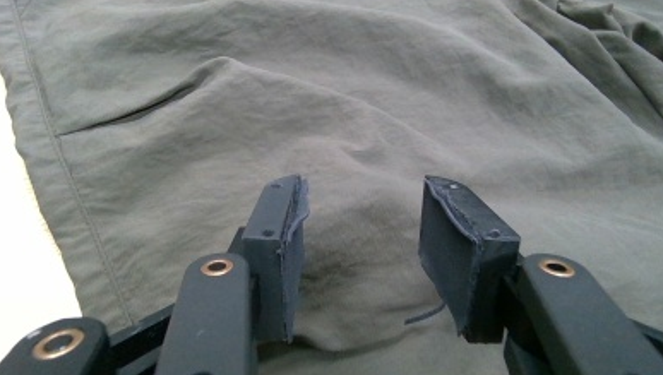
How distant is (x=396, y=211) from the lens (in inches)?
5.67

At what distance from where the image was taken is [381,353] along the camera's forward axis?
4.26 inches

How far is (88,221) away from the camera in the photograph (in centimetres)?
13.6

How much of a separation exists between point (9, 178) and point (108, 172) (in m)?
0.037

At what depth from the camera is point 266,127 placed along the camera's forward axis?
16.4 centimetres

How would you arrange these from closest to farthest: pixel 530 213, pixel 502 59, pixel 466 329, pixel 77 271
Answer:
1. pixel 466 329
2. pixel 77 271
3. pixel 530 213
4. pixel 502 59

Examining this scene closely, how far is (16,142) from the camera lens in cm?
14.7

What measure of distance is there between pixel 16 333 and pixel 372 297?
11.3cm

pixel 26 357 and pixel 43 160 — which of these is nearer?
pixel 26 357

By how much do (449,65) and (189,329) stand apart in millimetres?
190

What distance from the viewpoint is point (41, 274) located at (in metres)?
0.125

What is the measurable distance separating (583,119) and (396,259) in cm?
14.7

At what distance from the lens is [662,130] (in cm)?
21.2

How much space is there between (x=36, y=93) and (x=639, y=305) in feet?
0.870

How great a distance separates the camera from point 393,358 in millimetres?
108

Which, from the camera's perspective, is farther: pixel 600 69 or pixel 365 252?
pixel 600 69

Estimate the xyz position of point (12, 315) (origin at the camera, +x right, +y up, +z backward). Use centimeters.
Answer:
(-10.2, -4.1, -11.8)

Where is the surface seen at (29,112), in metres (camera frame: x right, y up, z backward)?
(-0.126, 0.031, -0.153)

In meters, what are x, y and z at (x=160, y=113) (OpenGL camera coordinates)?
(-0.074, 0.032, -0.160)

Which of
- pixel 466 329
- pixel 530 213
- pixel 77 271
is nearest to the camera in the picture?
pixel 466 329

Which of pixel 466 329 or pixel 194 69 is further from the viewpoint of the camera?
pixel 194 69

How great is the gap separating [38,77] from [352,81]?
0.142 metres

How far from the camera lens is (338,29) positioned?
19.5 cm
